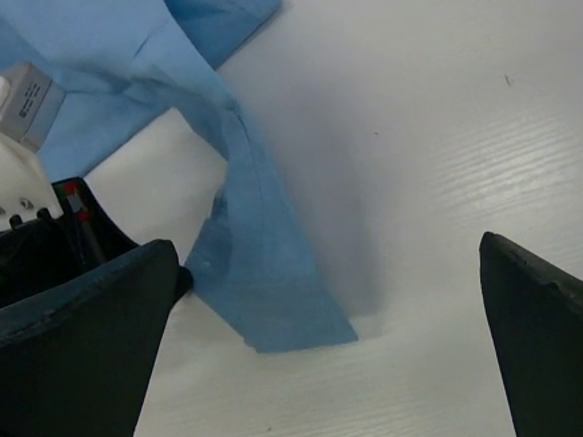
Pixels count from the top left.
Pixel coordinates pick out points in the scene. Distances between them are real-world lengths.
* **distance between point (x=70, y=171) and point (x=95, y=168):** 19 mm
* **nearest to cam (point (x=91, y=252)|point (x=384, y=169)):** point (x=91, y=252)
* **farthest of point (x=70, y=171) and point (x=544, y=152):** point (x=70, y=171)
